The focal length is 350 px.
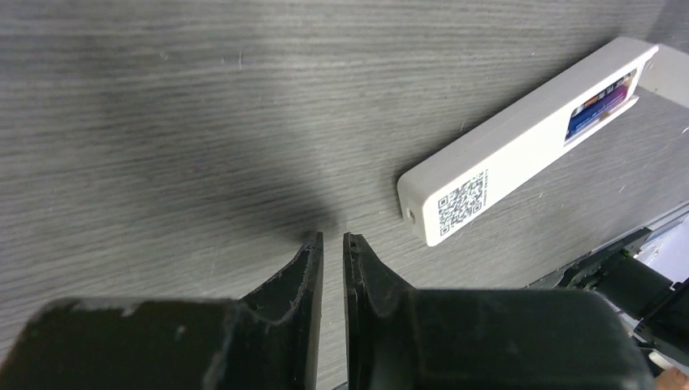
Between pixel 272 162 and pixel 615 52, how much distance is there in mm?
180

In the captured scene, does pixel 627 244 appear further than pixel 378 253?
Yes

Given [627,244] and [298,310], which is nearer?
[298,310]

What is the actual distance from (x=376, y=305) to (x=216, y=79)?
0.072 meters

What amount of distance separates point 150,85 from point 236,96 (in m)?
0.022

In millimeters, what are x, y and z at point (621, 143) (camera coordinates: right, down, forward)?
(219, -41, 274)

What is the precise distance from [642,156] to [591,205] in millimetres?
65

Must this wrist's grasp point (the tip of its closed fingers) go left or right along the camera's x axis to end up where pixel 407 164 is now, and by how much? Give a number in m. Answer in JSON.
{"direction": "right", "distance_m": 0.031}

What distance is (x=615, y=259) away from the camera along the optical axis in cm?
42.9

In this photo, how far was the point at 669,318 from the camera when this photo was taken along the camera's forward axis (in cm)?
38.3

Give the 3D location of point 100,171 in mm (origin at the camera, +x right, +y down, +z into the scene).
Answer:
(-65, -6, 93)

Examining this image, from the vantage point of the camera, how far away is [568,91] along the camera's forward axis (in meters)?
0.163

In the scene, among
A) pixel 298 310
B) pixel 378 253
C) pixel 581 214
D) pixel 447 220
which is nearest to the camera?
pixel 298 310

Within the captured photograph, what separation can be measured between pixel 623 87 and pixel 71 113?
0.759 feet

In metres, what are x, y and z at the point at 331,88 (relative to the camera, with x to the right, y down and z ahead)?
(-0.004, -0.035, 0.116)

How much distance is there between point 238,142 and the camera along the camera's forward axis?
10.9cm

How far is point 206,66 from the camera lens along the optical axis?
93 millimetres

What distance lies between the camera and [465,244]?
0.753 feet

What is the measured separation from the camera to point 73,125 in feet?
0.277

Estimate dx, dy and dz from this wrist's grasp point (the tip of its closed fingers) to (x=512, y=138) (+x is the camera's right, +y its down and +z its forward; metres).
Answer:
(0.075, -0.043, 0.001)

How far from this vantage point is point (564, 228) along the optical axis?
31.6 cm

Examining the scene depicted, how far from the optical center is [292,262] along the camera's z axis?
10.5cm

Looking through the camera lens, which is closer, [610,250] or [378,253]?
[378,253]

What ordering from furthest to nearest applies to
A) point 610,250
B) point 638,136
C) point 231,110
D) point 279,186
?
point 610,250 > point 638,136 > point 279,186 > point 231,110

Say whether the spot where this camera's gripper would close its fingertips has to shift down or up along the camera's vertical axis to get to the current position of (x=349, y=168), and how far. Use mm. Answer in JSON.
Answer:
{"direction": "up", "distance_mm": 29}

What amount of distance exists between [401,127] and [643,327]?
0.448 metres

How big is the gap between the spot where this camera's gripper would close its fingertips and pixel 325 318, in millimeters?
65
